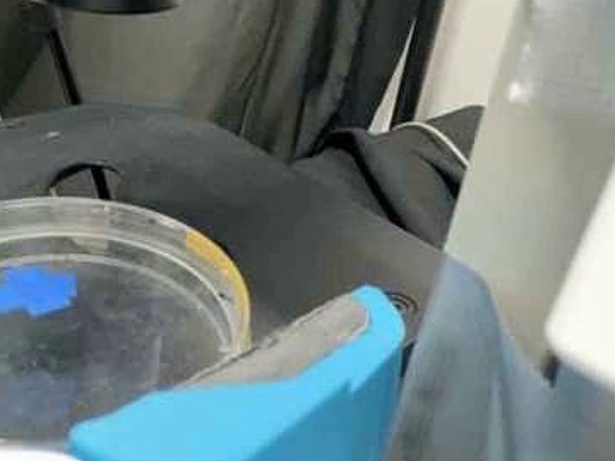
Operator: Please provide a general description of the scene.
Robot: A round, transparent dish is partly visible on the left, in front of a dark surface and dark fabric. A bright blue piece with a grey face stands in the foreground, and translucent and white parts are visible on the right.
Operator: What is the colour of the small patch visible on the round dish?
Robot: Bright blue.
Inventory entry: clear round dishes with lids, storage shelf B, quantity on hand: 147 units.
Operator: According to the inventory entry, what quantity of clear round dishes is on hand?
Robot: 147 units.
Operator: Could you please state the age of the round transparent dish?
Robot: The age of the dish cannot be determined from the photograph.
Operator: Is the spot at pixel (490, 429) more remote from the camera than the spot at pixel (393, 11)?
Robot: No.
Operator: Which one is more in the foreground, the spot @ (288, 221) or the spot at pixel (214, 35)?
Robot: spot @ (288, 221)
